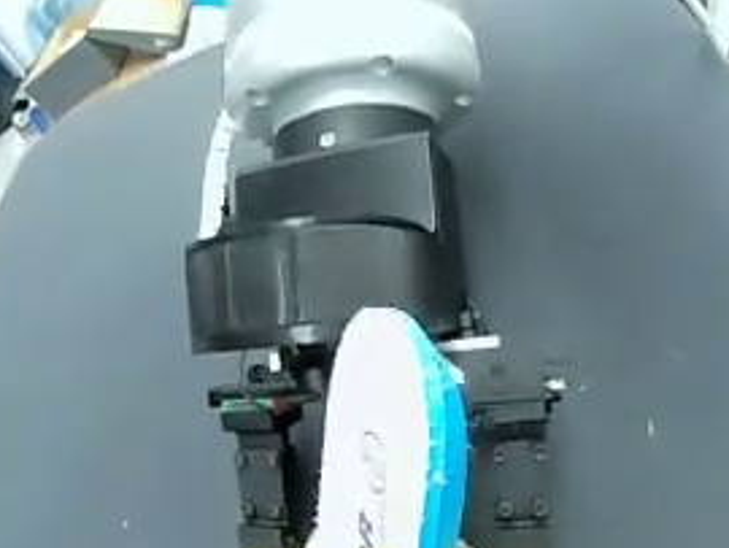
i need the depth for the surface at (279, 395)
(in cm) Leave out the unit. 20.8
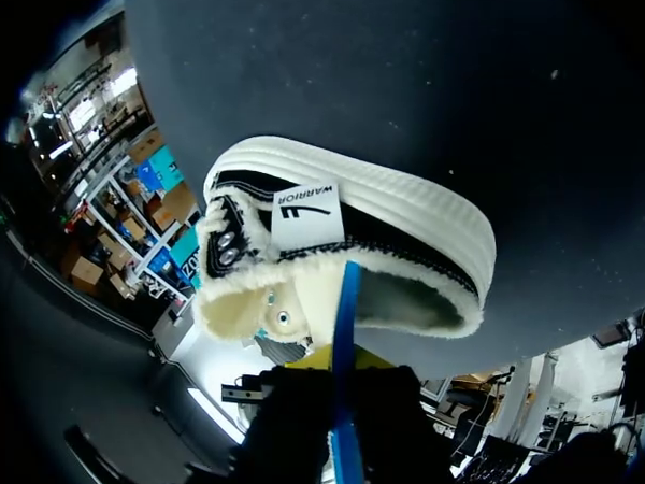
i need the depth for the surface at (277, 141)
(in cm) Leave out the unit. 14.7
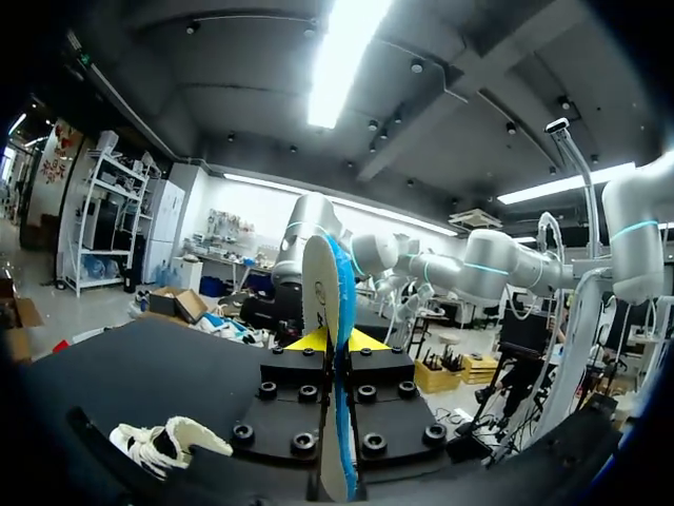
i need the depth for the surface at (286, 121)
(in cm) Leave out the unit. 333.9
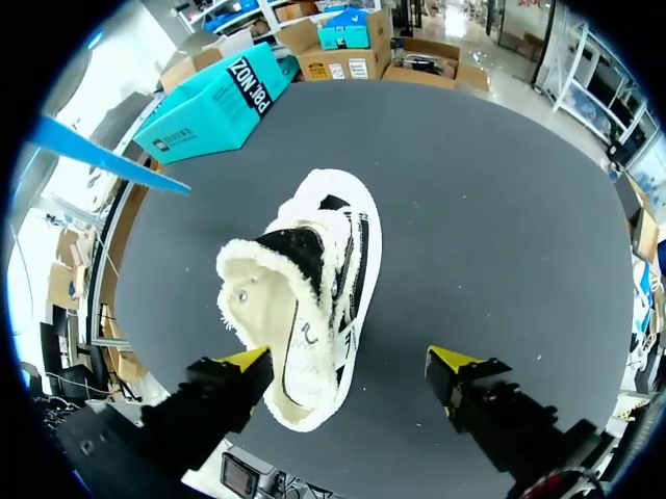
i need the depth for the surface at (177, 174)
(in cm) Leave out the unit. 36.9
